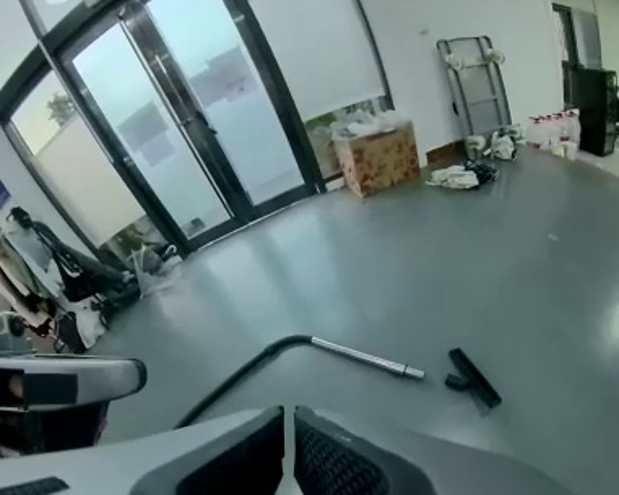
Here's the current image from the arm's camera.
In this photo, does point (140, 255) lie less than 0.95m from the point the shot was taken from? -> Nope
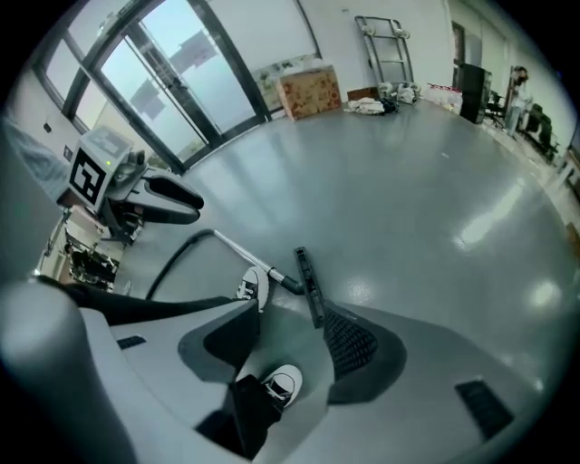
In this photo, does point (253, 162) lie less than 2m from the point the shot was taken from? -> Yep
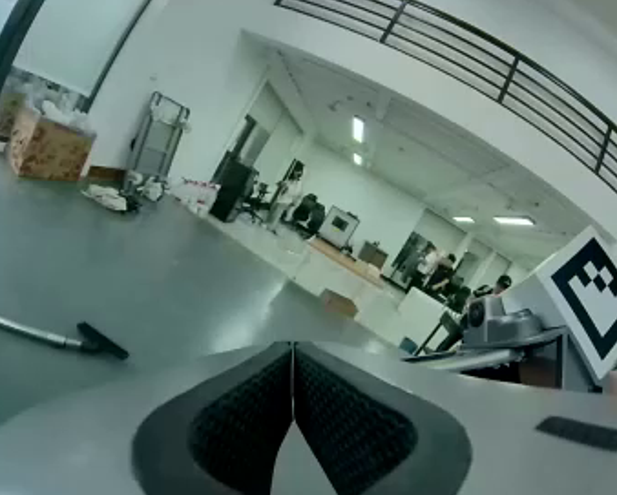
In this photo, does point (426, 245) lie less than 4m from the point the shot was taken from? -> Nope
